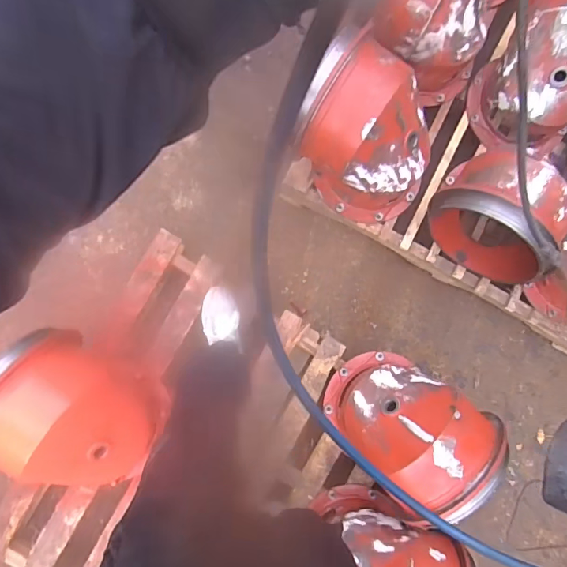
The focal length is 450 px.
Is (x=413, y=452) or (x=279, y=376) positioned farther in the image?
(x=279, y=376)

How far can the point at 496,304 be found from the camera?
4.518ft

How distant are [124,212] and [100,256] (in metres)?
0.154

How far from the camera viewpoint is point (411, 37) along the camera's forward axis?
47.64 inches

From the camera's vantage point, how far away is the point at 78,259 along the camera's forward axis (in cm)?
144.1

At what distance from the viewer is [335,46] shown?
109.2 cm

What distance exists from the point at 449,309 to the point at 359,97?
71.9cm

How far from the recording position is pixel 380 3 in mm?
1162

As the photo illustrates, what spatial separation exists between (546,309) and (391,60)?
83.1 centimetres

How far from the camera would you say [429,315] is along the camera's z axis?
1445 millimetres

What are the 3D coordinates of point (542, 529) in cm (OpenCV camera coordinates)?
(85.7, 81.2, 138.8)

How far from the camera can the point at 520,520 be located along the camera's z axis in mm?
1427

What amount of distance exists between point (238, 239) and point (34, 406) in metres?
0.825

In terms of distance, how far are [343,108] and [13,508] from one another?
1.339m

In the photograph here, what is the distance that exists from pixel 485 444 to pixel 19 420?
1.000 metres

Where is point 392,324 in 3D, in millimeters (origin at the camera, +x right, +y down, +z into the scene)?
(363, 141, 1479)

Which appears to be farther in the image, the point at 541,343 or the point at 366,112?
the point at 541,343

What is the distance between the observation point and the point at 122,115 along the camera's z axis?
0.130 metres

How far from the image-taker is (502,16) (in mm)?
1454

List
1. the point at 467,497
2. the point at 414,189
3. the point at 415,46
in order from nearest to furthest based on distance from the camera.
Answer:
1. the point at 467,497
2. the point at 415,46
3. the point at 414,189

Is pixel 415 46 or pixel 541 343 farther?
pixel 541 343

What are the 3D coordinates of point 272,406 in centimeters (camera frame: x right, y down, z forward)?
(-3.1, 37.6, 135.4)

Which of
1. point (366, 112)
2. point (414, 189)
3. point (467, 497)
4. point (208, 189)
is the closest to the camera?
point (467, 497)
